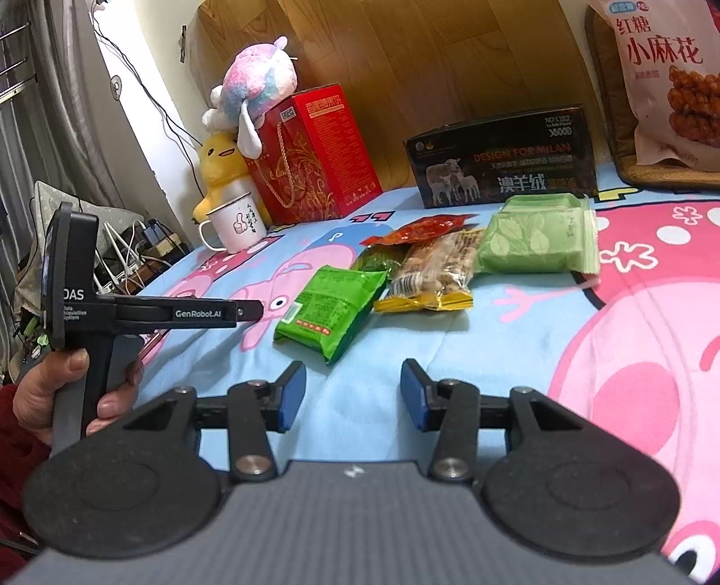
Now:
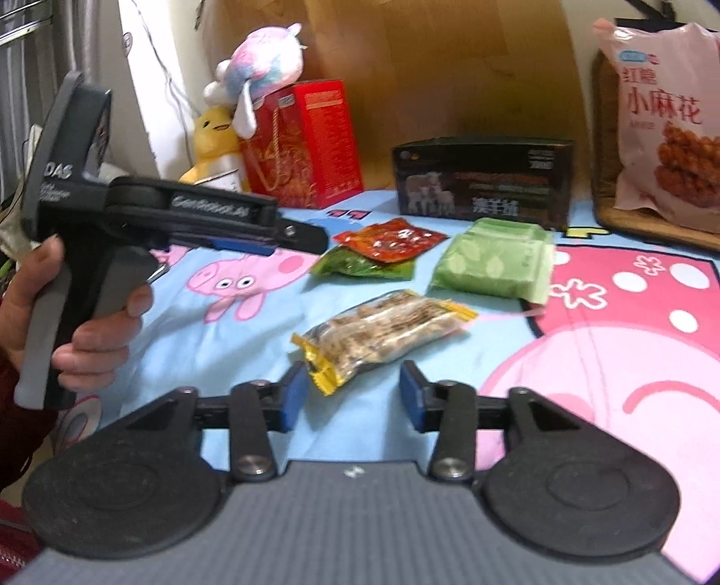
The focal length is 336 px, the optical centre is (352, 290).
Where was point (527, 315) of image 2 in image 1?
[583, 287]
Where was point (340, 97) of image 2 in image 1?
[341, 102]
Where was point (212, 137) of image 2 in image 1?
[219, 164]
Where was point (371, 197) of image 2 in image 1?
[392, 196]
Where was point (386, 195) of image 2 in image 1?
[407, 192]
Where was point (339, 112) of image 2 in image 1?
[342, 117]
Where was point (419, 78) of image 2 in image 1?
[417, 68]
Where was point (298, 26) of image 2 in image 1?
[284, 39]
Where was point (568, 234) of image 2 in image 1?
[600, 198]
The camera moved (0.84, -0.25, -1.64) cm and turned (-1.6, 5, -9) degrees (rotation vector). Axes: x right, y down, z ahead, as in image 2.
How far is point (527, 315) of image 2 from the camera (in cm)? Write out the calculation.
Match in image 1: (583, 287)
Lens distortion: too large to triangulate
Depth by eye ~ 18.3 cm
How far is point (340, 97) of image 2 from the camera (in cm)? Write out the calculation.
Match in image 1: (341, 102)
Lens distortion: too large to triangulate
Depth by eye ~ 46.2 cm
